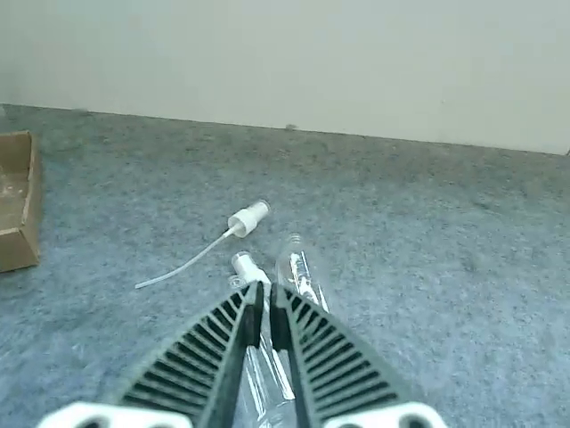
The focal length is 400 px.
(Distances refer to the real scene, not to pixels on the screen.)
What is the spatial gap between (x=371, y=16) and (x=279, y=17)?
0.327 ft

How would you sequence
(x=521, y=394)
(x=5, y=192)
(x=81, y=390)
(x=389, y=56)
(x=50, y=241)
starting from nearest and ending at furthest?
(x=81, y=390)
(x=521, y=394)
(x=50, y=241)
(x=5, y=192)
(x=389, y=56)

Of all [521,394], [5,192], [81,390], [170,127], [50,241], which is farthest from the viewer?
[170,127]

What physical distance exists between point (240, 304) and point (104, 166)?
0.377 meters

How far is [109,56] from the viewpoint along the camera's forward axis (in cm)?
47.2

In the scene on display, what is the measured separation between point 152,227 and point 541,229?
15.57 inches

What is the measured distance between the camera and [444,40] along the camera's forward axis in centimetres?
44.8

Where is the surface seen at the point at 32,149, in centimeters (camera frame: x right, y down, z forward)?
(-24.8, -6.2, 38.0)

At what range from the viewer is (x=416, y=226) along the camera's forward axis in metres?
0.410

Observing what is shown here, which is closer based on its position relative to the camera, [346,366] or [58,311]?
[346,366]

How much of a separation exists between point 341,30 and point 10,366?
0.426 metres

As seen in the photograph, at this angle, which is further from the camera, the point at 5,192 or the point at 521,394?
the point at 5,192

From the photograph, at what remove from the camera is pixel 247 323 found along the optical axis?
0.375 ft

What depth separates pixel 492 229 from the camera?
41.7 cm

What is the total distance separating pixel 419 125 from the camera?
519 millimetres

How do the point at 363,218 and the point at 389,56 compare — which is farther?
the point at 389,56

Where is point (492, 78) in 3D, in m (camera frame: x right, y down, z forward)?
(0.233, -0.161, 0.476)

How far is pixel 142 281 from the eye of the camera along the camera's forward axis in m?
0.329

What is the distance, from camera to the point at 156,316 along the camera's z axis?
0.306 m

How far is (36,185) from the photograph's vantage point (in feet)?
1.211

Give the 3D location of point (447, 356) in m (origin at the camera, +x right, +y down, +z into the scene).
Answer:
(0.115, 0.107, 0.304)

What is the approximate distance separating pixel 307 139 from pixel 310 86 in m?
0.064

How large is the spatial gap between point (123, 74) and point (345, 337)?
1.590ft
